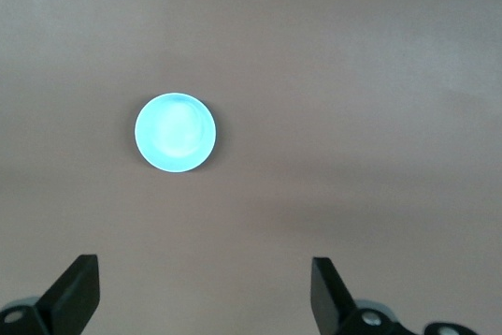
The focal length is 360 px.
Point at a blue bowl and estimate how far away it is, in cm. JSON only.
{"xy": [175, 127], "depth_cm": 56.9}
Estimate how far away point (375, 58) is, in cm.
57.8
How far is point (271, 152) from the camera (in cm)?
59.4
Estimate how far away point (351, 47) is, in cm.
57.3
